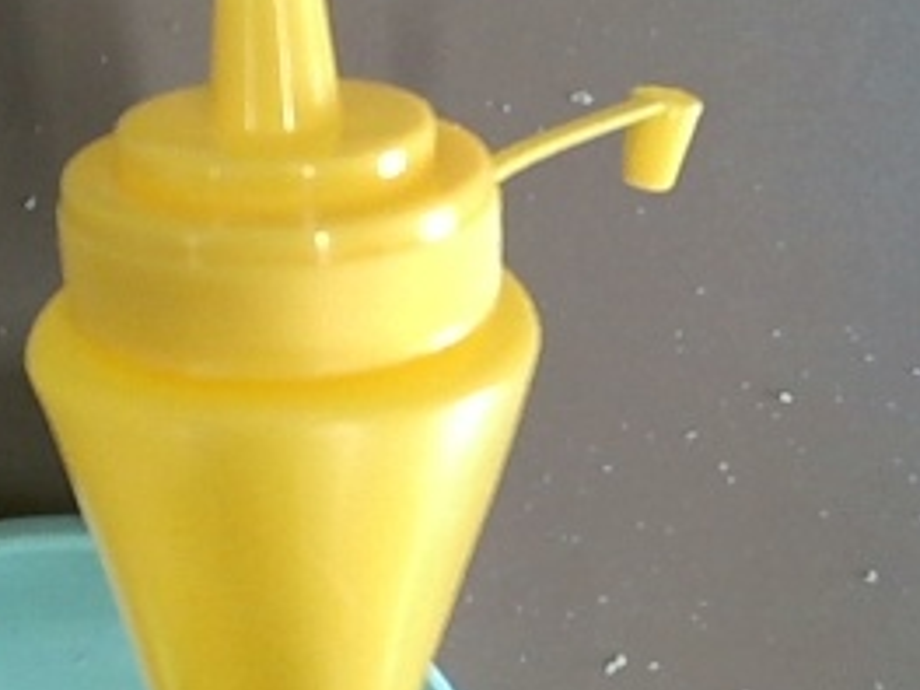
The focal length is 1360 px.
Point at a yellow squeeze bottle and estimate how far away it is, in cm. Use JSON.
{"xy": [285, 345], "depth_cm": 11.0}
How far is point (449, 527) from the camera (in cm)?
12.0
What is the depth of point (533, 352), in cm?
12.3
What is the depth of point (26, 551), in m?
0.28
